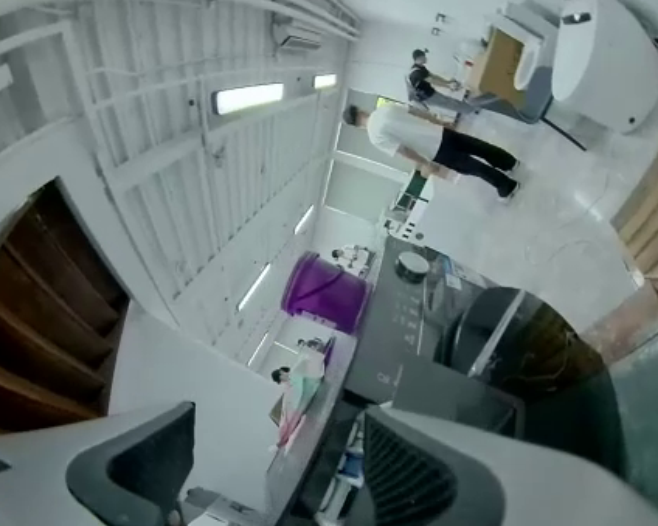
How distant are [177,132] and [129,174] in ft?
2.288

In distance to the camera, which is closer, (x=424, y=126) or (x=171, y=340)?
(x=171, y=340)

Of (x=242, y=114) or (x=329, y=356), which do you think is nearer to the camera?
(x=329, y=356)

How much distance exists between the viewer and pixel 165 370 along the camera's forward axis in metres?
1.353

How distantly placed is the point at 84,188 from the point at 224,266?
7.845 feet

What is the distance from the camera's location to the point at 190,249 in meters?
2.375

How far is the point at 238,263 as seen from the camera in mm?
3627

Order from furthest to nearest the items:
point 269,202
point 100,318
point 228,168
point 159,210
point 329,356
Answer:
point 269,202 > point 228,168 > point 159,210 > point 100,318 > point 329,356

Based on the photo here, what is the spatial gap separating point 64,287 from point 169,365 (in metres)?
0.936

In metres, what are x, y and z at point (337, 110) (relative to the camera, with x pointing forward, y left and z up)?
(5.019, -0.302, 3.444)

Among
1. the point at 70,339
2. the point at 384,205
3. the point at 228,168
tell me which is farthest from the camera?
the point at 384,205

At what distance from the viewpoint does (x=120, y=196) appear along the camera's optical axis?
111.5 centimetres

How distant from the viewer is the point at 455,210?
8.576 feet

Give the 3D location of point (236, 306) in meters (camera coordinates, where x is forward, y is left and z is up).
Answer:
(3.863, 1.619, -0.756)

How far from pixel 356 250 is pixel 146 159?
14.929ft

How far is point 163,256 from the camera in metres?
1.986

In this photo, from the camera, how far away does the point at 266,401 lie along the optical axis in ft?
4.782

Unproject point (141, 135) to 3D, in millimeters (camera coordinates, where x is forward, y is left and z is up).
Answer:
(1327, 1331, 1020)

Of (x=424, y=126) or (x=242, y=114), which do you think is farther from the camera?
(x=242, y=114)

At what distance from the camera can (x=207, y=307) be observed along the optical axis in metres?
3.111

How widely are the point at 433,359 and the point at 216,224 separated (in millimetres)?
2929

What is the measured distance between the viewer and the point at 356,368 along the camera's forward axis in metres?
0.313

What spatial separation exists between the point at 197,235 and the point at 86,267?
137.3 centimetres
